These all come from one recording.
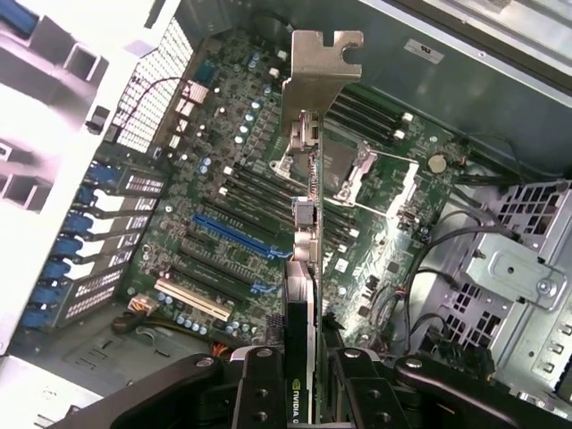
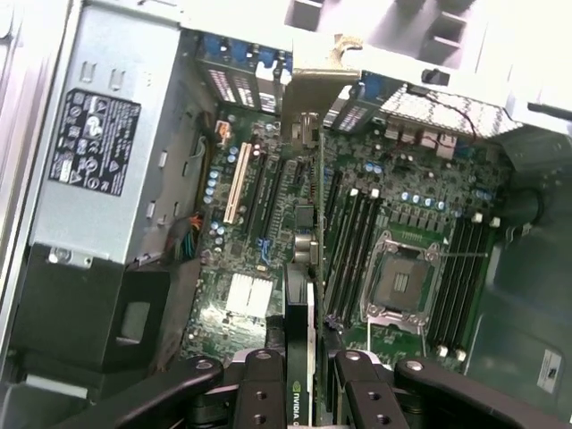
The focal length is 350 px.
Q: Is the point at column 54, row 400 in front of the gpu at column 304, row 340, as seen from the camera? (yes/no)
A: No.
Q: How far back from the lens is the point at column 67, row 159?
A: It's 0.233 metres away.
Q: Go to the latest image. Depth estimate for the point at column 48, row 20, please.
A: Approximately 0.380 metres.
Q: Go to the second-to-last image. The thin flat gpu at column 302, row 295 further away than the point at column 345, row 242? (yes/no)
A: No.
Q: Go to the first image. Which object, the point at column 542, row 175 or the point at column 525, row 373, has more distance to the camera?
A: I'd go with the point at column 542, row 175.
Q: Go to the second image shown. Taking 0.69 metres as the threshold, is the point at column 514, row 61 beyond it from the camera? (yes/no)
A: No.
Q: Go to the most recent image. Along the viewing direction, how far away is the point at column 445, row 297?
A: Roughly 0.380 metres from the viewpoint.
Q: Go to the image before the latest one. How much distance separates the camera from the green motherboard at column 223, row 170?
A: I'd estimate 0.379 metres.
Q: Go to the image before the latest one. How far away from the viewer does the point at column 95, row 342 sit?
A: Roughly 0.296 metres.
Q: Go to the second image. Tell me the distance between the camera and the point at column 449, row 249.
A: 0.382 metres or so.
